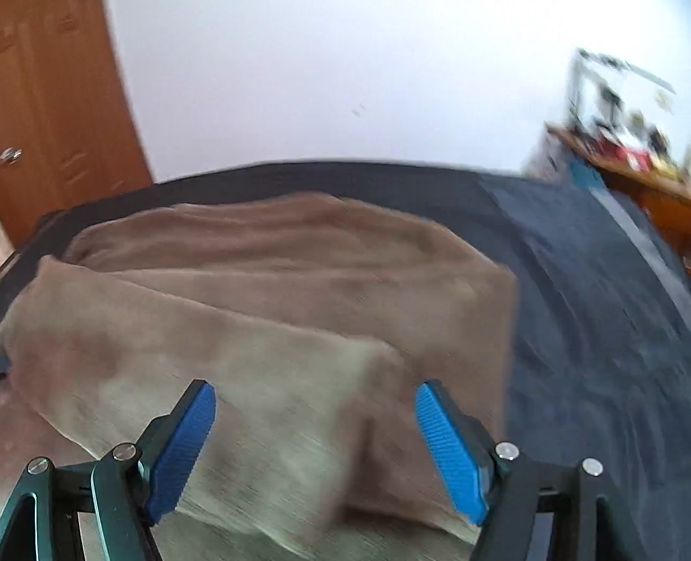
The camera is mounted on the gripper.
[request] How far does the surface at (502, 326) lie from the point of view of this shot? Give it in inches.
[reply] approx. 7.6 in
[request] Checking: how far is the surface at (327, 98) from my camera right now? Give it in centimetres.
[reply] approx. 136.4 cm
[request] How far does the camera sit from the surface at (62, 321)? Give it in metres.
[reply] approx. 0.219 m
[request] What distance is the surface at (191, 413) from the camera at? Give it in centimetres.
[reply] approx. 8.4 cm
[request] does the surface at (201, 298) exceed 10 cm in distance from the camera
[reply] yep
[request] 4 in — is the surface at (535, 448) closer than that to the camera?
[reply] nope
